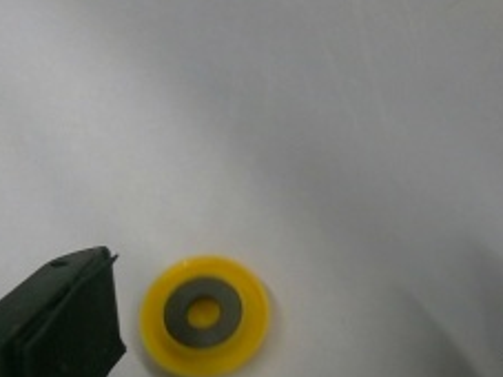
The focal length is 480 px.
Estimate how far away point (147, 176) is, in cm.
13.4
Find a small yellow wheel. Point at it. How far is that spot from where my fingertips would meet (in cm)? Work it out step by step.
Where the fingertips would meet: pixel (313, 296), depth ≈ 11.2 cm
Small yellow wheel: pixel (202, 311), depth ≈ 11.6 cm
Ahead = object depth − fingertip depth = 11.6 − 11.2 = 0.4 cm
Right of the fingertips ≈ -2.6 cm
Down from the fingertips ≈ 0.4 cm
Straight-line distance = √(ahead² + right² + down²) = √(0.4² + (-2.6)² + 0.4²) = 2.7 cm
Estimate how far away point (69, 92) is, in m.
0.149
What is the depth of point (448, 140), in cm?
13.7
